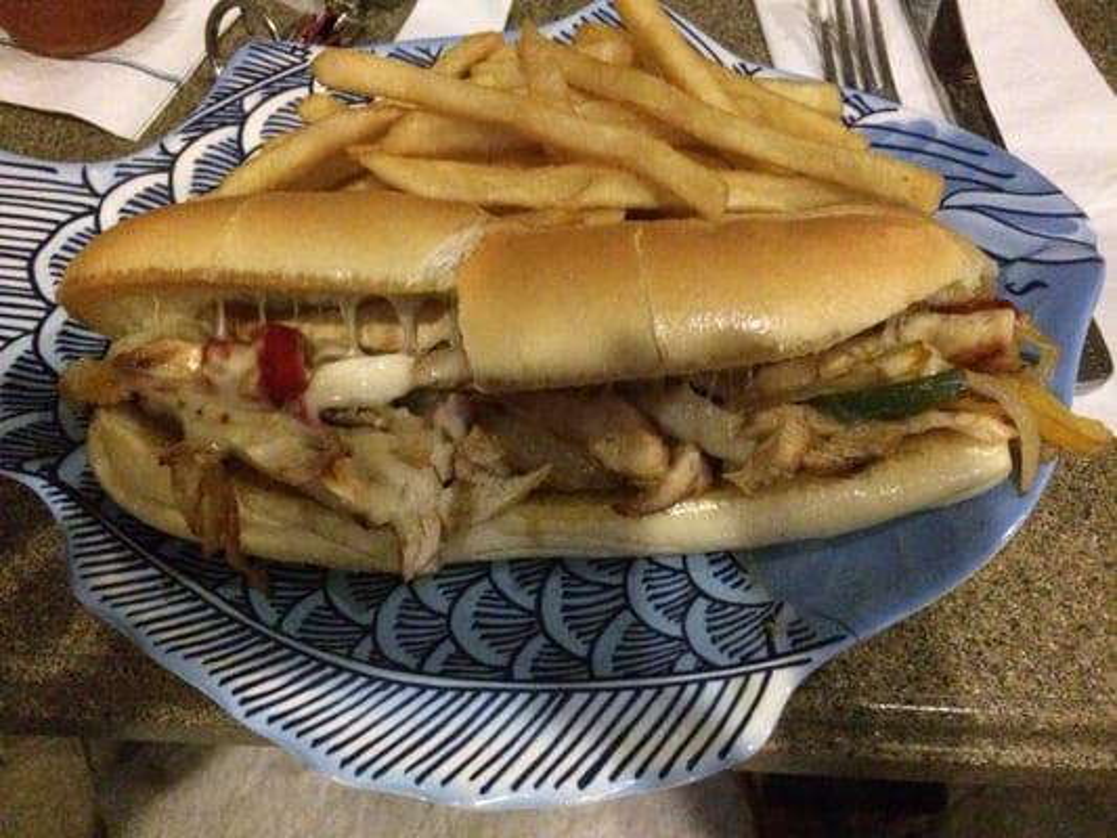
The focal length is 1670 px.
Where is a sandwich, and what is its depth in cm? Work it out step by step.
Location: (545, 376)
Edges: (68, 376), (1107, 434)
Apparent size = √((1107 - 68)² + (434 - 376)²) = 1041 px
Actual size ≈ 26.3 cm
Depth = focal length × actual size / apparent size = 1670 × 26.3 / 1041 = 42.2 cm
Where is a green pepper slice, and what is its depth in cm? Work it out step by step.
Location: (893, 399)
Edges: (807, 403), (965, 384)
Apparent size = √((965 - 807)² + (403 - 384)²) = 159 px
Actual size ≈ 4.0 cm
Depth = focal length × actual size / apparent size = 1670 × 4.0 / 159 = 42.0 cm
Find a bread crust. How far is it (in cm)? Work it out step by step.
Location: (537, 279)
Edges: (72, 267), (977, 285)
Apparent size = √((977 - 72)² + (285 - 267)²) = 905 px
Actual size ≈ 22.2 cm
Depth = focal length × actual size / apparent size = 1670 × 22.2 / 905 = 41.0 cm
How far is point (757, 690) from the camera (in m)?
0.39
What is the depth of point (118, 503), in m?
0.43
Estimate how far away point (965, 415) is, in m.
0.43
